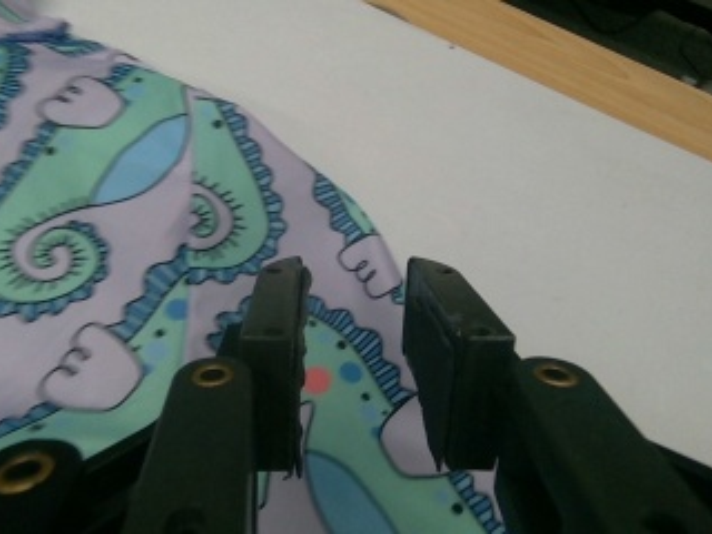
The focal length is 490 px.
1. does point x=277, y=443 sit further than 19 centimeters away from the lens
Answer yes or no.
no
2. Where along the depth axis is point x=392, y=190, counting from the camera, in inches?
Estimated at 7.3 inches.
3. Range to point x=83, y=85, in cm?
14.9 centimeters from the camera.
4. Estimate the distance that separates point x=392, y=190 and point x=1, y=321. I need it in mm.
approx 134 millimeters
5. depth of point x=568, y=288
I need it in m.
That's 0.183 meters.
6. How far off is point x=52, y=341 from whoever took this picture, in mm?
120 millimeters, roughly.
